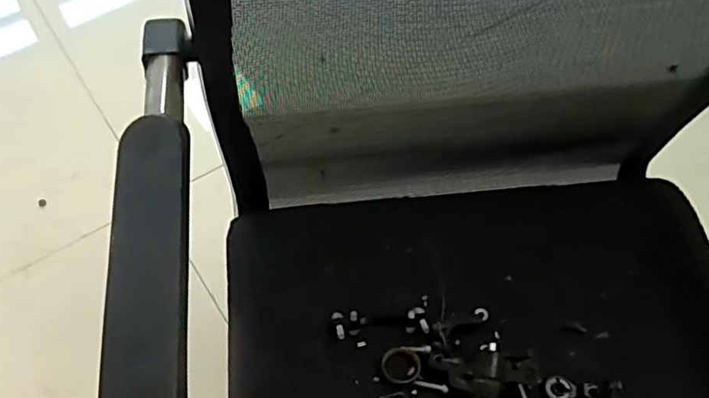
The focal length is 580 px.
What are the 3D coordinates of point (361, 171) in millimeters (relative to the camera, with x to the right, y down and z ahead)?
(5, -28, 641)

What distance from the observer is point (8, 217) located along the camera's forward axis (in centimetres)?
115.8

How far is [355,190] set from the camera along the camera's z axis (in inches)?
25.06

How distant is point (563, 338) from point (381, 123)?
0.272 meters

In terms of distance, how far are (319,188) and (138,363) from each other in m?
0.372

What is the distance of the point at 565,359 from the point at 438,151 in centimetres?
24.6

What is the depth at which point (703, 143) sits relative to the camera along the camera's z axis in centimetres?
117.3

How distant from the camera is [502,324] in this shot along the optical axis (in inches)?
20.44

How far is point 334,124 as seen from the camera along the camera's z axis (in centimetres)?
61.0

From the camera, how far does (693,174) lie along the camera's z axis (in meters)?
1.201

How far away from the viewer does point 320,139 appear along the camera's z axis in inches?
24.24

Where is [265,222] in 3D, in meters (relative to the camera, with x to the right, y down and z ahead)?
(-0.096, 0.026, 0.605)

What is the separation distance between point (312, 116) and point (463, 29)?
167 millimetres

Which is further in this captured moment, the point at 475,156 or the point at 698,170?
the point at 698,170

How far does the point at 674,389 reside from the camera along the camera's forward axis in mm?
496

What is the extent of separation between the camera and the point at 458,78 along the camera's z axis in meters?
0.605

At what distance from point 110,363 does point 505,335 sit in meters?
0.347

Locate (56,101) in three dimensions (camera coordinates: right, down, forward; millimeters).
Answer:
(-716, -232, 1353)

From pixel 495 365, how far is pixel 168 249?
0.933 ft
